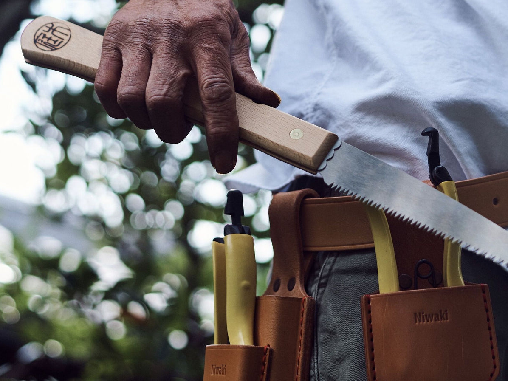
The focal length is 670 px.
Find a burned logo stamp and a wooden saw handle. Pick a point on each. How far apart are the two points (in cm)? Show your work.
Burned logo stamp: pixel (52, 36), depth ≈ 47.2 cm
Wooden saw handle: pixel (252, 114), depth ≈ 43.4 cm
Difference in the image plane ≈ 15.5 cm
Depth difference = 47.2 − 43.4 = 3.8 cm
Straight-line distance = √(difference in the image plane² + depth difference²) = √(15.5² + 3.8²) = 16.0 cm
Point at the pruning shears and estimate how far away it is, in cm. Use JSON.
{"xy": [452, 192], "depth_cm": 44.0}
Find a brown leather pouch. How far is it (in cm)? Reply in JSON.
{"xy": [430, 334], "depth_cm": 41.9}
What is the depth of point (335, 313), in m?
0.46
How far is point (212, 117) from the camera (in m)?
0.41
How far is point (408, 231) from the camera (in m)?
0.46
